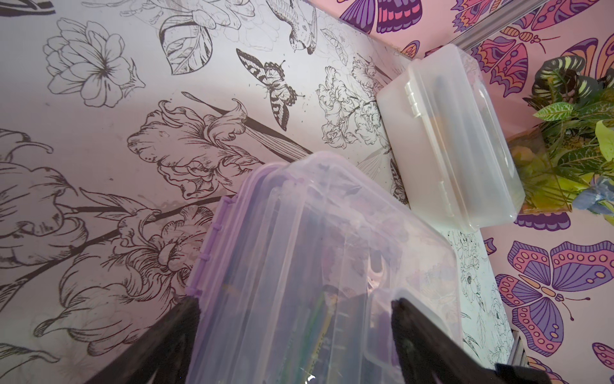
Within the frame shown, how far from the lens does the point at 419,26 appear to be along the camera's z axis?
49.6cm

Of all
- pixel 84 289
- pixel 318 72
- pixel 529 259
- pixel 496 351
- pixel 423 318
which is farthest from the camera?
pixel 529 259

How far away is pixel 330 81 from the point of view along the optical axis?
0.33m

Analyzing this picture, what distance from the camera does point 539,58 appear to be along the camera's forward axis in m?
0.48

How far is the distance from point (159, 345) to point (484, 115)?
0.43 metres

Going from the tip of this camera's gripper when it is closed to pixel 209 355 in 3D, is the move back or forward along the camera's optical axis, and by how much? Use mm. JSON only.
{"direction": "forward", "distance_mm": 27}

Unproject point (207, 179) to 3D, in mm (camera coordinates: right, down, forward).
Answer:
(-79, -7, 189)

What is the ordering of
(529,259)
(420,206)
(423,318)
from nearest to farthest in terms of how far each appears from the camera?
(423,318)
(420,206)
(529,259)

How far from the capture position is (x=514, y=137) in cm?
43.3

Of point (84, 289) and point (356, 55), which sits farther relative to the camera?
point (356, 55)

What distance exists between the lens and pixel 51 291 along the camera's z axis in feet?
0.41

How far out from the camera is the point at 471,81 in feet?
1.01

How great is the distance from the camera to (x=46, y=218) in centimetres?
12.9

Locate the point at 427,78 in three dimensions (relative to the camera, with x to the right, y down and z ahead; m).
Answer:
(0.199, -0.157, 0.329)

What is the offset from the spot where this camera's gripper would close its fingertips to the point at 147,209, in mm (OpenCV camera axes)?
(-110, -36, 64)

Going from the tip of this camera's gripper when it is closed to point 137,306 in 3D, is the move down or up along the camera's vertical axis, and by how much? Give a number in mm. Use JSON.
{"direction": "down", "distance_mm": 24}

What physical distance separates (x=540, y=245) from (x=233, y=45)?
0.76 metres

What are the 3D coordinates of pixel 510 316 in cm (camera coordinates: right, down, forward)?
(56.3, 31.7, 56.5)

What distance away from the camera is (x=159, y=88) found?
0.18 meters

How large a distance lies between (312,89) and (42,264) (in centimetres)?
29.7

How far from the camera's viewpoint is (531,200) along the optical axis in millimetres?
407

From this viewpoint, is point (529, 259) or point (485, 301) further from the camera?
point (529, 259)

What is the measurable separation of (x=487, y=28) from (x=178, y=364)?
0.80 m

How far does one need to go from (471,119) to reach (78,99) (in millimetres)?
432

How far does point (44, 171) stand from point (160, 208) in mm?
65

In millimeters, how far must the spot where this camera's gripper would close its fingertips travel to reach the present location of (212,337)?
64
